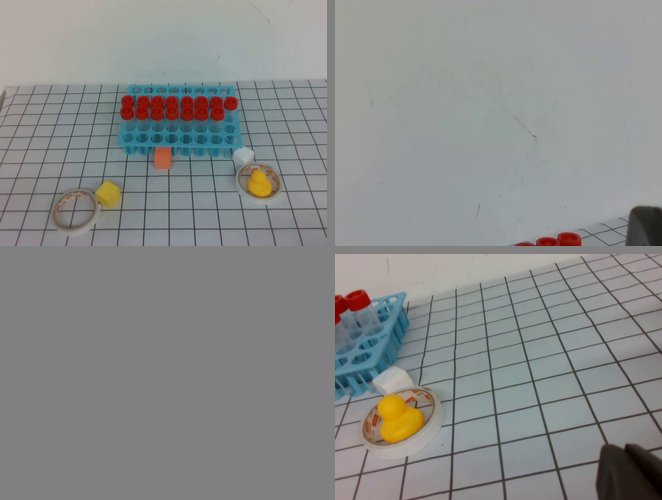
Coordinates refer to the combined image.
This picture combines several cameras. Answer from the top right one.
point <356, 54>–the wall located at <455, 32> distance: 14.3 cm
depth order the wall located at <455, 32> vs point <584, 146> - farther: point <584, 146>
depth at point <614, 147>: 91.9 cm
